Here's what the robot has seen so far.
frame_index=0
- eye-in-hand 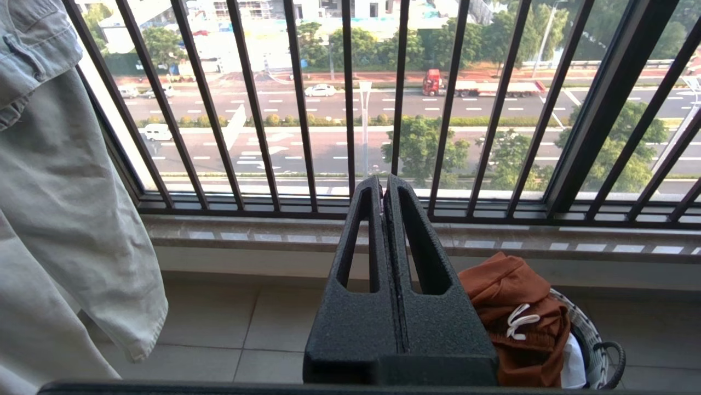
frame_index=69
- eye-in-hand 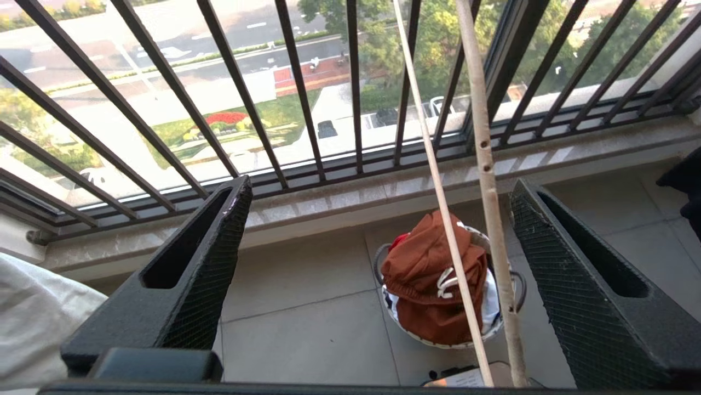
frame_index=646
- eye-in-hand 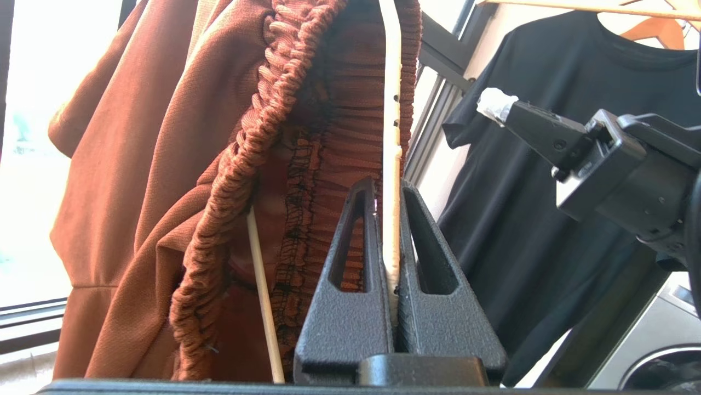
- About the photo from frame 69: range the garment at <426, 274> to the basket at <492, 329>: 261 mm
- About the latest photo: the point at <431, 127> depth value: 1302 mm
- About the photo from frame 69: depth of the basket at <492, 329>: 980 mm
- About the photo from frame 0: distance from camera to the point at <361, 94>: 908 mm
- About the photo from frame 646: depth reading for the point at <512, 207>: 788 mm
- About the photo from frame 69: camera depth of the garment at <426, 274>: 925 mm
